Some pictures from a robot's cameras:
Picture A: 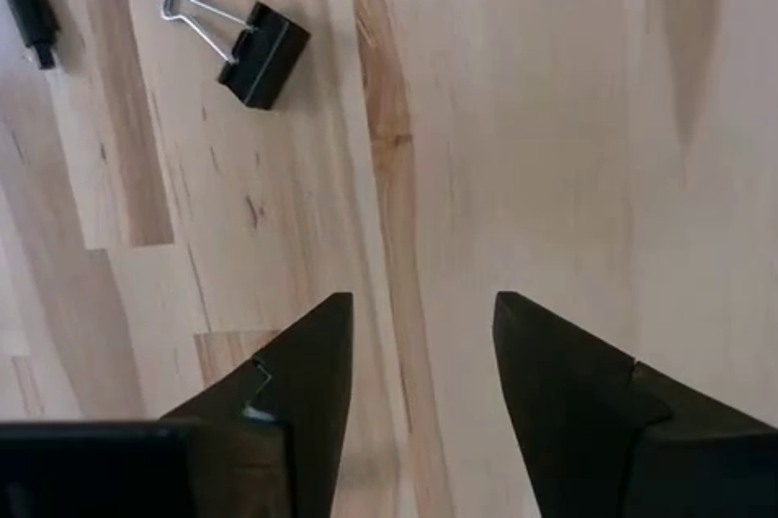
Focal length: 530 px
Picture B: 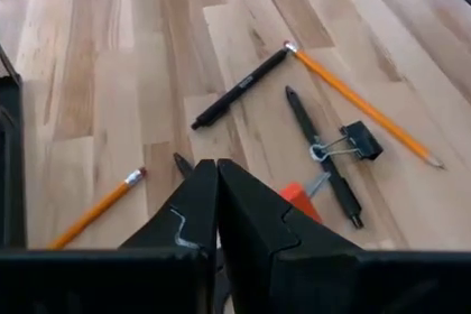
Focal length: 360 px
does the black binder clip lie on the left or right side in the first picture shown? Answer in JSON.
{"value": "left"}
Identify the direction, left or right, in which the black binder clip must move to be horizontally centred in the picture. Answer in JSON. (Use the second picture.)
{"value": "left"}
